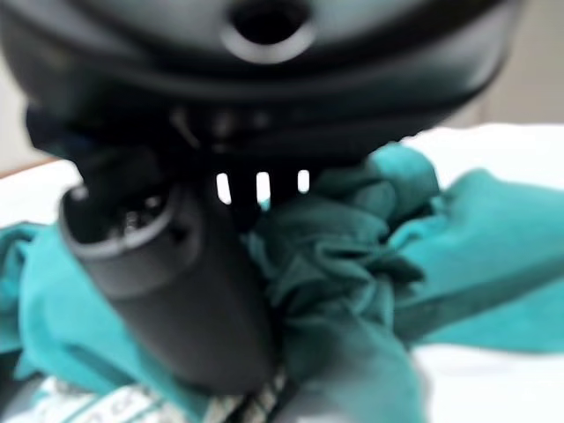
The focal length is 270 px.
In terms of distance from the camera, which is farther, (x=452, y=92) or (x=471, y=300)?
(x=471, y=300)

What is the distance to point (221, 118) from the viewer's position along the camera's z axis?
57 millimetres

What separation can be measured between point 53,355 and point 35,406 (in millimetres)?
17

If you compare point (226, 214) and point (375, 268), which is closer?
point (226, 214)

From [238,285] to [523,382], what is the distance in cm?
10.3

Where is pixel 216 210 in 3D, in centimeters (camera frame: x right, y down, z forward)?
(-1.5, -0.2, 6.0)

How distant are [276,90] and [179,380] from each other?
7.5 centimetres

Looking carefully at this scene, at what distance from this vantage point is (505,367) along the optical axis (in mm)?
91

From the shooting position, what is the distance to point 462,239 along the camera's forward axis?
0.329 ft

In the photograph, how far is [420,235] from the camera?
4.06 inches

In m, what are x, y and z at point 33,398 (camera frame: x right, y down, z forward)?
(-0.084, 0.060, 0.088)

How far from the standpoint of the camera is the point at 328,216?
83mm

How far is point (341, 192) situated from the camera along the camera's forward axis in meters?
0.088

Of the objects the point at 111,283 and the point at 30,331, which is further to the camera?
the point at 30,331

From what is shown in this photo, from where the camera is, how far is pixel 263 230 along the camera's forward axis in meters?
0.086

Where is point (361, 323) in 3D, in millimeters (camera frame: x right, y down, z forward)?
(20, 26, 67)

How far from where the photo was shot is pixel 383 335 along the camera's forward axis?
67 millimetres

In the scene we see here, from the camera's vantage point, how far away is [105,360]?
3.31 inches

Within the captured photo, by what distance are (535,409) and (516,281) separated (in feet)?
0.137

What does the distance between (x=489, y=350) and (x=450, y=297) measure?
0.024 m

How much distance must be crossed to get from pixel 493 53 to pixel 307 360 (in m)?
0.086
